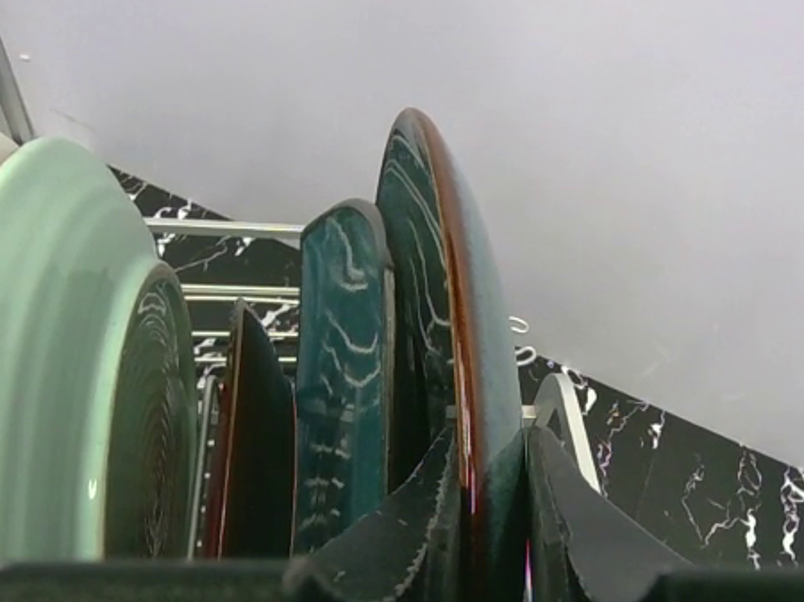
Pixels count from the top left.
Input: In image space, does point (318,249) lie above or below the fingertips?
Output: In the photo, point (318,249) is above the fingertips.
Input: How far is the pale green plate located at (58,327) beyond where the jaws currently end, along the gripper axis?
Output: In the gripper's forward direction, the gap from the tips to the pale green plate located at (58,327) measures 15 millimetres.
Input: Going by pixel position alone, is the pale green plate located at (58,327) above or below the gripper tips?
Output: In the picture, the pale green plate located at (58,327) is above the gripper tips.
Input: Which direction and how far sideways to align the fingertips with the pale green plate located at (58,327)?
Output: I need to move sideways to line up with the pale green plate located at (58,327), and the move is 89 millimetres left.
